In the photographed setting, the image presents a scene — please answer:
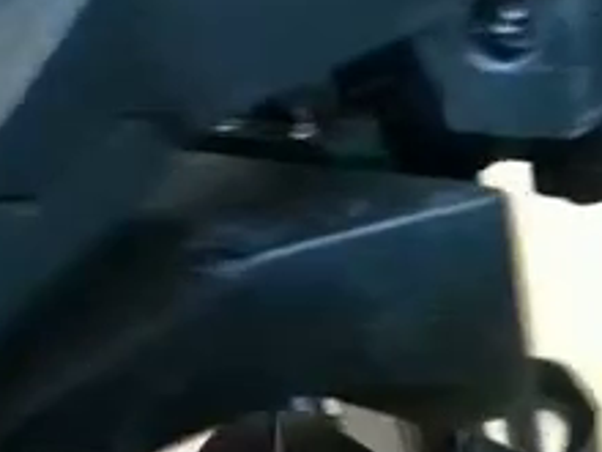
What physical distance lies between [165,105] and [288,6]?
11 millimetres

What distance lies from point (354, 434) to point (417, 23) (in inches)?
2.11

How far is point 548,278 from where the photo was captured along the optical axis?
26.6 centimetres

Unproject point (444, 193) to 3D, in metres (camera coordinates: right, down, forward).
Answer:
(0.012, -0.003, 0.080)

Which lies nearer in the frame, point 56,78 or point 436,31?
point 56,78

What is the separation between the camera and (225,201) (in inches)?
3.18

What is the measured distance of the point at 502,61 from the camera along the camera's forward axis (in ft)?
0.257

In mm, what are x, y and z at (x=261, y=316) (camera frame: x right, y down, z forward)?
(-4, 8, 76)

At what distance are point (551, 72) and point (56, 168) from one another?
4.3 centimetres

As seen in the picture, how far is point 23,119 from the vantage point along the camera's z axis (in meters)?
0.057

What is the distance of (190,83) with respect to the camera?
63 millimetres

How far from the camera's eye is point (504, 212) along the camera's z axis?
0.265 ft

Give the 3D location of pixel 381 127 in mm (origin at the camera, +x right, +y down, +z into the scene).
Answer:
(7, -9, 86)

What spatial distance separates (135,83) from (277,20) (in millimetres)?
11

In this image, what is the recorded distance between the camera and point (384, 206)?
79 millimetres

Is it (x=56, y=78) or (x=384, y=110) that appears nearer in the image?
(x=56, y=78)

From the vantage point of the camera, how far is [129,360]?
70 mm

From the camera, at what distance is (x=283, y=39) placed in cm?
6.5

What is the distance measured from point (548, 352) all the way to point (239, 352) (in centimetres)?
17.8
